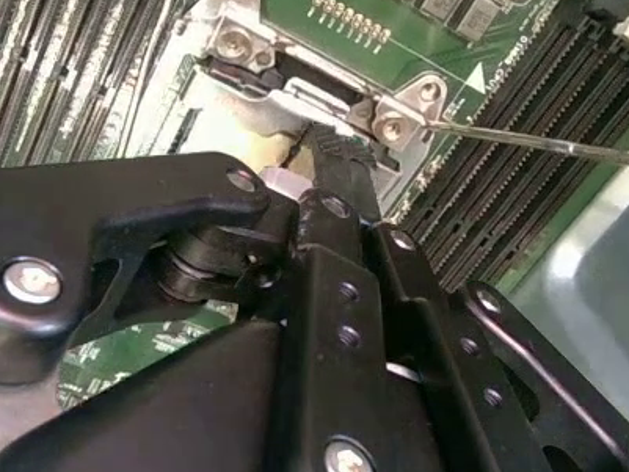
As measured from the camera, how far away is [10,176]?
80 mm

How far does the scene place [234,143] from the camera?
0.159 metres

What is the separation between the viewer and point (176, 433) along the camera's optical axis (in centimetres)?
6.5

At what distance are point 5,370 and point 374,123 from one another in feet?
0.382

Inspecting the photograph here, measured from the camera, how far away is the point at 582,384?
0.363 ft

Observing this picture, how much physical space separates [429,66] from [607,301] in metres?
0.081

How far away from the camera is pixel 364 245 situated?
12.9 centimetres

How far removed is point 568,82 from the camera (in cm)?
16.3

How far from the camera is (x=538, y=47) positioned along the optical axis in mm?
160

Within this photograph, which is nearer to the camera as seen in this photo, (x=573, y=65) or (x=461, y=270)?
(x=573, y=65)

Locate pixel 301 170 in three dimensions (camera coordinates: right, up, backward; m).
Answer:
(-0.003, 0.016, -0.155)

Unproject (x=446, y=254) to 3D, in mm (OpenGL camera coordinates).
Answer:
(40, -6, -191)

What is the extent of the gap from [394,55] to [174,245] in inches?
3.33

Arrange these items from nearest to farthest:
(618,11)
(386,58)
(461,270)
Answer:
(618,11) < (386,58) < (461,270)

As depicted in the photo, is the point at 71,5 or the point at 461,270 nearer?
the point at 71,5

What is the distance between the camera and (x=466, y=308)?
11.9 cm

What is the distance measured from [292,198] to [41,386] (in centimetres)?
7.2

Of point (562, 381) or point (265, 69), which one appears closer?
point (562, 381)

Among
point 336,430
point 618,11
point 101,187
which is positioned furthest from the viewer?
point 618,11

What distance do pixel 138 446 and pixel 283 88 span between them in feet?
0.365

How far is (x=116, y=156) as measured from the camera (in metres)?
0.168

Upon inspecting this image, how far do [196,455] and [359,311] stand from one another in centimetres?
3.5

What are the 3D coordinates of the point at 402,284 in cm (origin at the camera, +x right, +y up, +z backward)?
(1.5, -0.8, -11.1)
